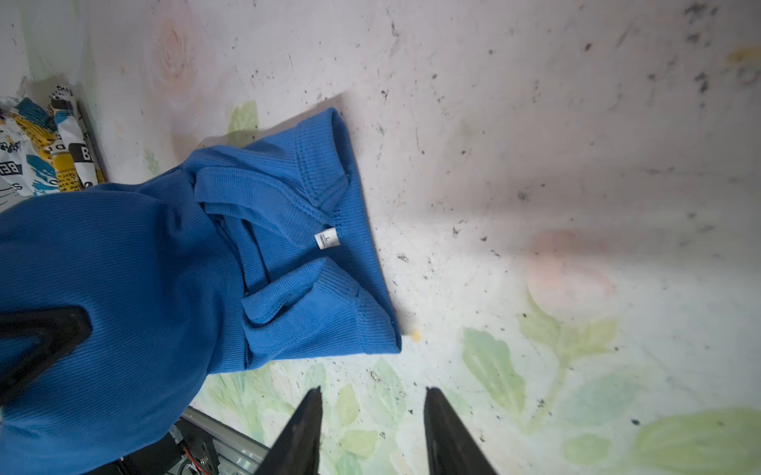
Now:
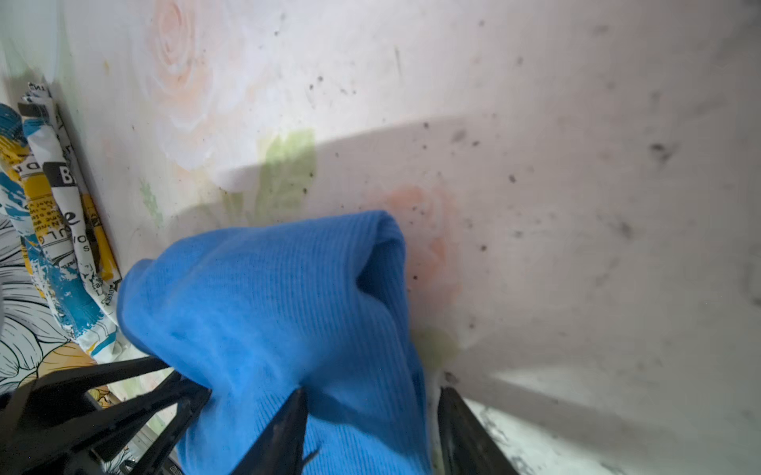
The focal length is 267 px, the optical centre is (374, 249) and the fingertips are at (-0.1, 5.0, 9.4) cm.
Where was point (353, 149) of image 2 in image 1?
[276, 108]
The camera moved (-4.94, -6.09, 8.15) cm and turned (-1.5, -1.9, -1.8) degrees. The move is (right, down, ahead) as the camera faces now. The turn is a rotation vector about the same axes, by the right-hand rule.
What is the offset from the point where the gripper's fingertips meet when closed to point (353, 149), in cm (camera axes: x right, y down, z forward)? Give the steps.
In image 1: (276, 108)
Lens distortion: small
Corrected for the turn = (276, 108) rotated by (1.5, 1.9, 1.8) degrees = (289, 98)
Shift in x = 289 − 353 = -64 px
Pixels from centre = 289 − 374 = -85 px
Depth = (focal length × move right − pixels from centre × move ahead) ÷ shift = (267 × (-4.94) − (-85) × 8.15) ÷ (-64) = (-1318.98 − (-692.75)) ÷ (-64) = -626.23 ÷ (-64) = 9.8 cm
Right of the camera ≈ -0.8 cm
Down from the camera ≈ -3.5 cm
From the fingertips = (right, down, depth) − fingertips = (-0.8, -3.5, 9.8) − (-0.1, 5.0, 9.4) = (-0.7, -8.5, 0.4) cm
Between the fingers? no
